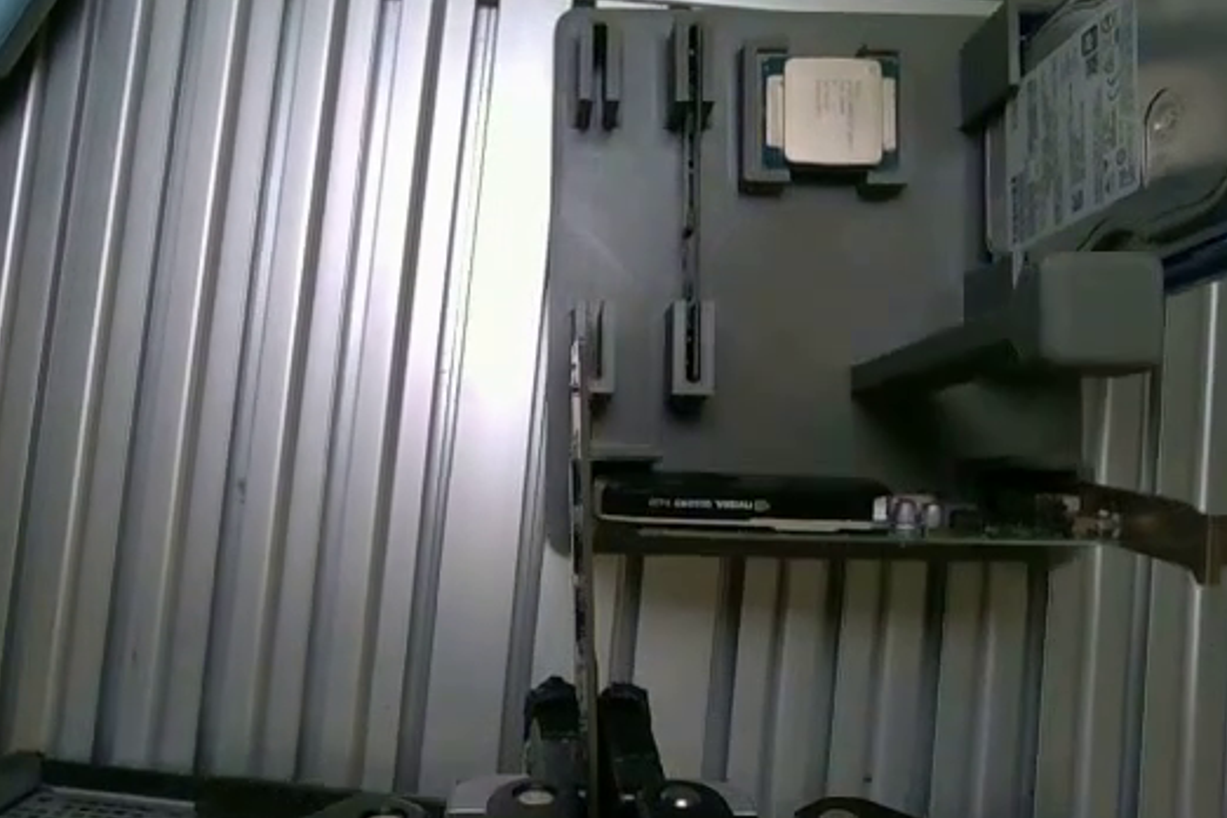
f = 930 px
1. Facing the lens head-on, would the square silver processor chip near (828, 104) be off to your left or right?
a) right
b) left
b)
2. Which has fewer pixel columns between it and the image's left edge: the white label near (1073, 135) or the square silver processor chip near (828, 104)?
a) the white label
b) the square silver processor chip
b)
